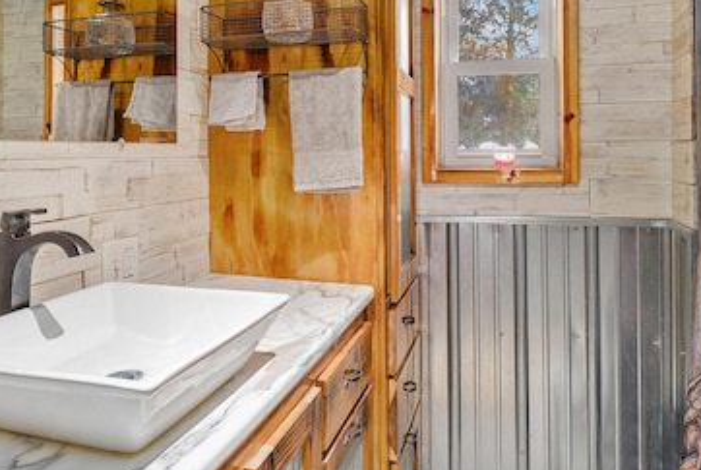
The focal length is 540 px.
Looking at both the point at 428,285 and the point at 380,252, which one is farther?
the point at 428,285

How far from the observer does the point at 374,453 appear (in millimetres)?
1703

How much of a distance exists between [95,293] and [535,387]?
163 cm

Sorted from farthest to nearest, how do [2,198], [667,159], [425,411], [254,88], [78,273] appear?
1. [425,411]
2. [667,159]
3. [254,88]
4. [78,273]
5. [2,198]

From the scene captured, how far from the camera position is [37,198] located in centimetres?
113

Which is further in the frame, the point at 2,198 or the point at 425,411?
the point at 425,411

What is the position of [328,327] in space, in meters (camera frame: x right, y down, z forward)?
(-0.05, 0.21, 1.27)

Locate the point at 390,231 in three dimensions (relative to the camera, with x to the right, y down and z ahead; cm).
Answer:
(12, -2, 168)

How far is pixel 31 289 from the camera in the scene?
44.6 inches

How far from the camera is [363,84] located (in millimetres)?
1586

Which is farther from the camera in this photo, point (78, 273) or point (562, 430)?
point (562, 430)

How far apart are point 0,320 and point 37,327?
7 centimetres

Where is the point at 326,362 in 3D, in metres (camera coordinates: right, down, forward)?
(-0.05, 0.28, 1.27)

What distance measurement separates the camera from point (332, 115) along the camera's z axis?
157cm

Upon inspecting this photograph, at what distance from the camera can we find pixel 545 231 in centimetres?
202

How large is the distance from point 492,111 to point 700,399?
117 centimetres

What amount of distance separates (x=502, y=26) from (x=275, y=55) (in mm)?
975

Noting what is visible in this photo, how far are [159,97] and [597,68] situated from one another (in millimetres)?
1534

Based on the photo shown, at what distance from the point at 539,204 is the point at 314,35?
3.47ft

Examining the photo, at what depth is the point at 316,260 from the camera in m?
1.72

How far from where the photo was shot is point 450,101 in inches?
84.5

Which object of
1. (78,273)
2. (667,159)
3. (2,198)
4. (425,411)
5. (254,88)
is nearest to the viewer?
(2,198)

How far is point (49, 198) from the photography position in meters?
1.16
